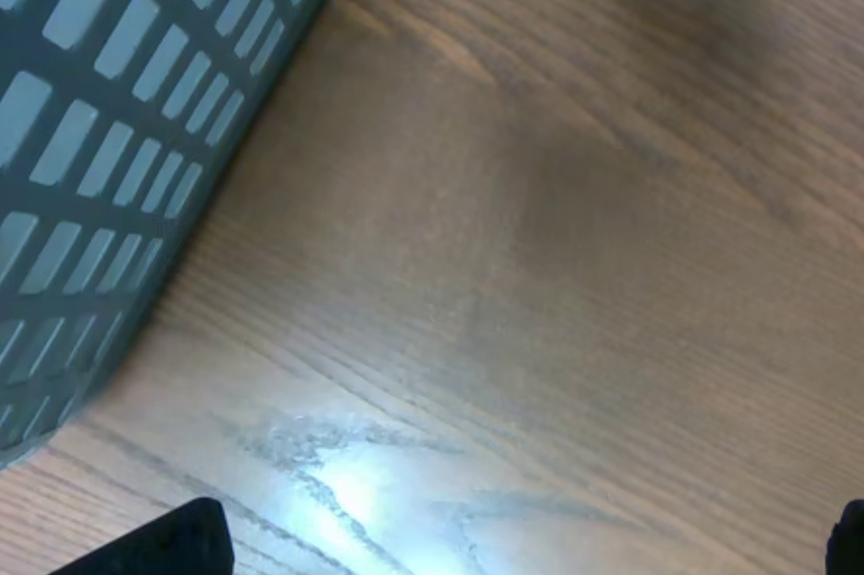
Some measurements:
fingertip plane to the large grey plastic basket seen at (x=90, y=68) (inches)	4.6
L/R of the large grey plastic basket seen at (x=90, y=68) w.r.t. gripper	left
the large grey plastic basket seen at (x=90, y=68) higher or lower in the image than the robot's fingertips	higher
